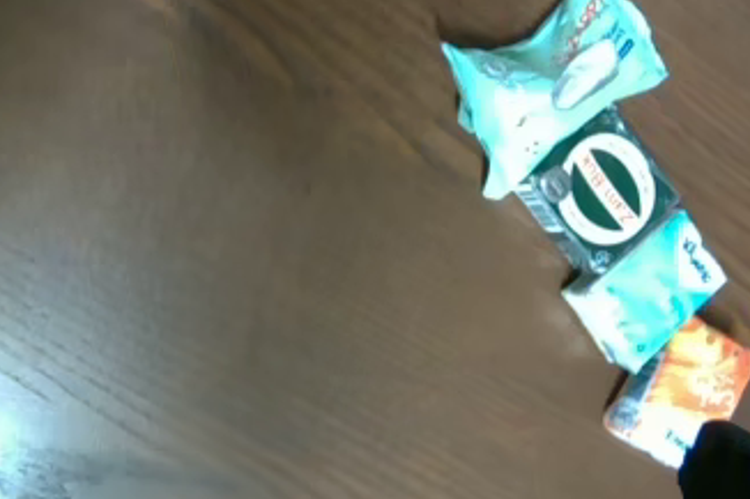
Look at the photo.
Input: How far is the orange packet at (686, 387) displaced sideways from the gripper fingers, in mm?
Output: 191 millimetres to the right
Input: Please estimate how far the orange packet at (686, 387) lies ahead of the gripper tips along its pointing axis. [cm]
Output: approximately 23.1 centimetres
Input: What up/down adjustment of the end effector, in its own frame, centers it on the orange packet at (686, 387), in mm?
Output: 182 millimetres down
